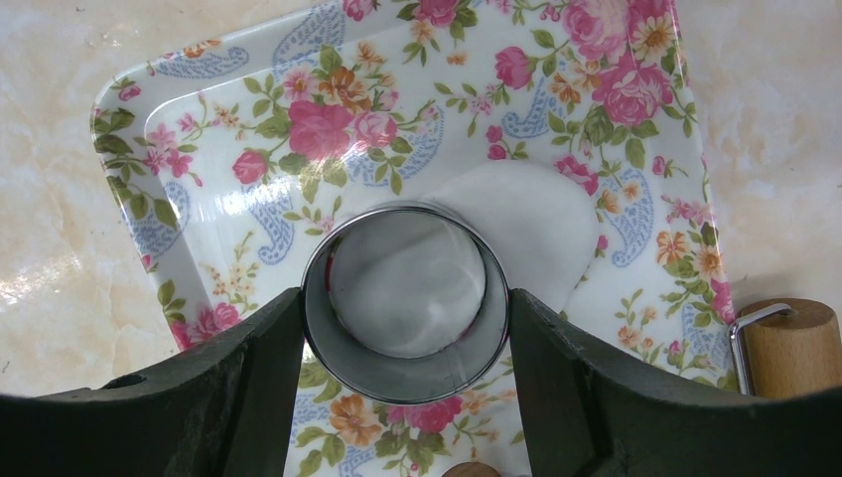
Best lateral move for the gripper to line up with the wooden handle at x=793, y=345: right.
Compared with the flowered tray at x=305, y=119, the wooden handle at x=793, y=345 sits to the right in the photo.
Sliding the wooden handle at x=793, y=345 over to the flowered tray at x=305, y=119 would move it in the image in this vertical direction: up.
